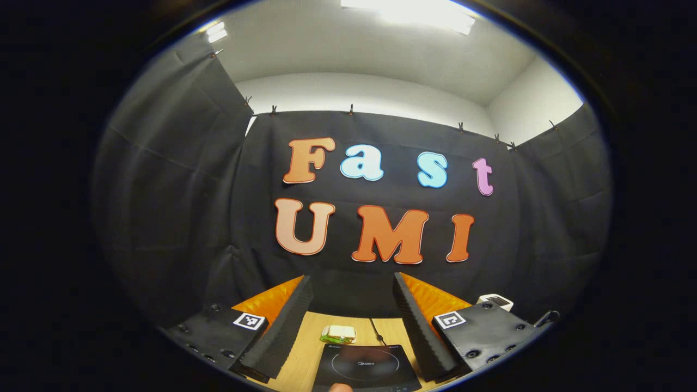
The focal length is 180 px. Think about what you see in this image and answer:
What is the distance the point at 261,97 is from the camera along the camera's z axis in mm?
2351

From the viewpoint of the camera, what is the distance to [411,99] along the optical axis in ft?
7.277

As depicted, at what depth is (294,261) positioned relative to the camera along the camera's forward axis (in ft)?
2.499

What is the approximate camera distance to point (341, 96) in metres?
2.289

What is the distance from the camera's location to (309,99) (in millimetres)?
2301

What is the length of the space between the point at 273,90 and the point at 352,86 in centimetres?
141.8

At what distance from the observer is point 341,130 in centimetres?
99.7

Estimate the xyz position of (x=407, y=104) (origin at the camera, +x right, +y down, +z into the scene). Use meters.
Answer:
(0.916, -1.605, 2.201)

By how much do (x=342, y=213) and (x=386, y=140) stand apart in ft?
1.798

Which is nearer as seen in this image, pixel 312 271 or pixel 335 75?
pixel 312 271

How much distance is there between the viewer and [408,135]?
3.184 feet

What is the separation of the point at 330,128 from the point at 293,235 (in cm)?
74.3

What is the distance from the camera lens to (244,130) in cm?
94.3

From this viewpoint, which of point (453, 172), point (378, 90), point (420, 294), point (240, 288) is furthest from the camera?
point (378, 90)

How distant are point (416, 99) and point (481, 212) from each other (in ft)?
7.865

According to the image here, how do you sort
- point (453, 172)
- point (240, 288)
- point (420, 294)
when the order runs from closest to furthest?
point (420, 294) < point (240, 288) < point (453, 172)

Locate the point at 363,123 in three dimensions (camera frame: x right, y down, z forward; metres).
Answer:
(0.101, -0.530, 1.015)

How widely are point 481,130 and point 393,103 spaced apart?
1.612 m

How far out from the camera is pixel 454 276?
70.8 cm

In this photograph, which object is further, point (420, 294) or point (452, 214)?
point (452, 214)

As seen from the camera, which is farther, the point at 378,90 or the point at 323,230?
the point at 378,90

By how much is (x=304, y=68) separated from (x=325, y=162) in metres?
3.080

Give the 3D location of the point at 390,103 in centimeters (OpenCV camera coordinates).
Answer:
(64.0, -159.9, 221.7)
